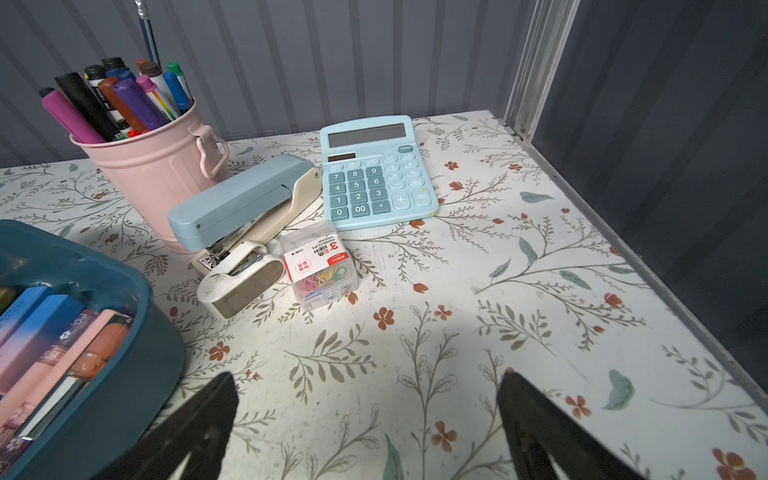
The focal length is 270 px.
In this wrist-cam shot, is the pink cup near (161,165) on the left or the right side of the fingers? left
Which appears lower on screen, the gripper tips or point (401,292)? the gripper tips
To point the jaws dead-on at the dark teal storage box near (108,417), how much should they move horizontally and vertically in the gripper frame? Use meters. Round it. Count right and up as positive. [-0.14, -0.06]
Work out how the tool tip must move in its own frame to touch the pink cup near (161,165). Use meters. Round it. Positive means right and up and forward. [-0.17, 0.04, 0.16]
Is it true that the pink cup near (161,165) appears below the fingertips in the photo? no
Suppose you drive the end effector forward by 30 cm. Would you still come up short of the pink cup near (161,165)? no
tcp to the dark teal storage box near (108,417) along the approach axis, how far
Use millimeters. 23
